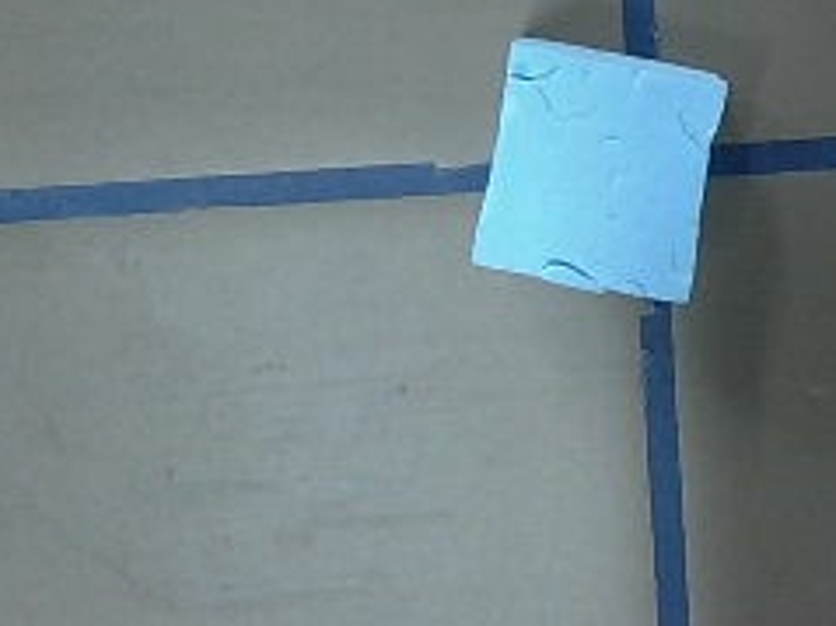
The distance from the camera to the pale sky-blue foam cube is 16.9 inches.
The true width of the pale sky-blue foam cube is 2.2 inches.
